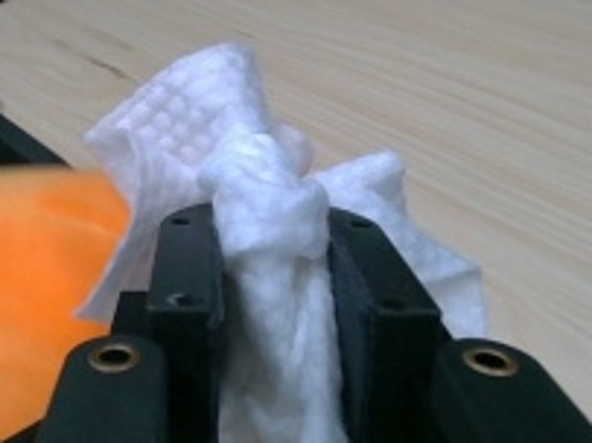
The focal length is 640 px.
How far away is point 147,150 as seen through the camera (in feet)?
0.402

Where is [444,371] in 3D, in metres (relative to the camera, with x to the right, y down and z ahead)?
(0.015, 0.015, 0.069)

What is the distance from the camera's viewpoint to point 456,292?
113mm

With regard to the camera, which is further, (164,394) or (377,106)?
(377,106)

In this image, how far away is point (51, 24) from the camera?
1.506 feet

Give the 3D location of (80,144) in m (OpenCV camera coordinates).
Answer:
(-0.119, -0.043, 0.337)

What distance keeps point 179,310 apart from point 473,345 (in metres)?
0.033

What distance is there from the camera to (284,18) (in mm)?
425

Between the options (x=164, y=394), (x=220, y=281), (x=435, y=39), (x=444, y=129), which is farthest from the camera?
(x=435, y=39)

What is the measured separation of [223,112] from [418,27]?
12.21 inches

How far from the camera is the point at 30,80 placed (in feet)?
1.304

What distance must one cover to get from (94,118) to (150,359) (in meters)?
0.317

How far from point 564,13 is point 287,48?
6.41 inches

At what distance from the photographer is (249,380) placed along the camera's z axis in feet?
0.284

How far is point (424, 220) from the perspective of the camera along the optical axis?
0.906ft

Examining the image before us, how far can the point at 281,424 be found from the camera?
84 mm

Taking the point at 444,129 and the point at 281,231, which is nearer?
the point at 281,231

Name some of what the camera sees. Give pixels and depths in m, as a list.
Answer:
- wipe (269,255): 0.089 m
